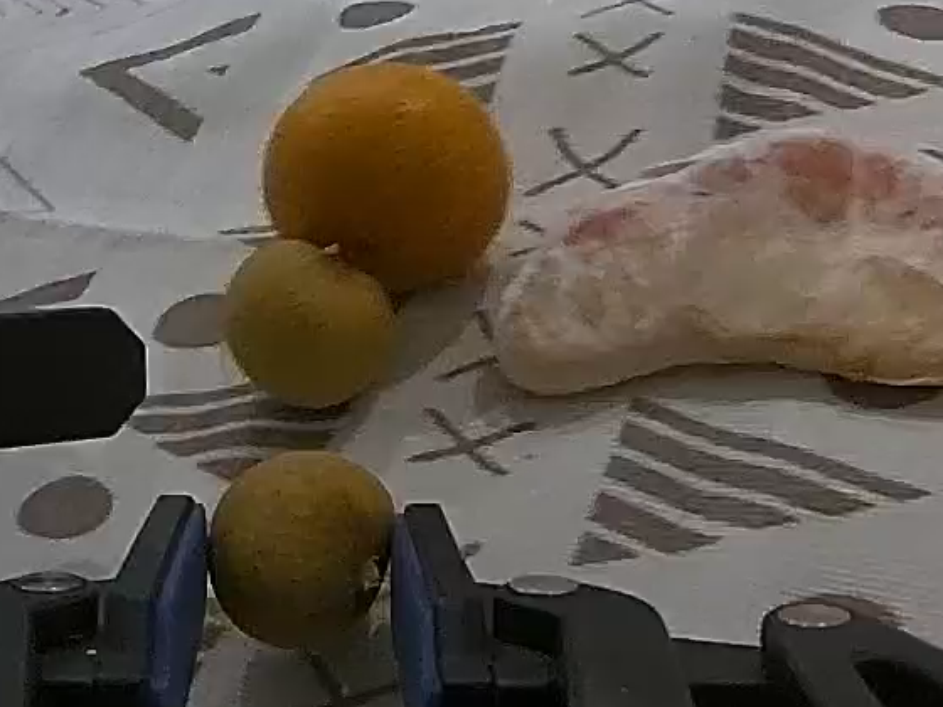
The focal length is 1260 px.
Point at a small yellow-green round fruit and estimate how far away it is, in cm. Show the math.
Pixel: (303, 547)
Edge pixels: (272, 644), (321, 450)
Size in pixels = sqrt((321 - 272)**2 + (644 - 450)**2) = 200 px
Physical size ~ 2.2 cm
Distance = focal length * physical size / size in pixels = 1260 * 2.2 / 200 = 13.9 cm
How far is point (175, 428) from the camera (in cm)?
21.5
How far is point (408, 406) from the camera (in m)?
0.203
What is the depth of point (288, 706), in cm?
16.5
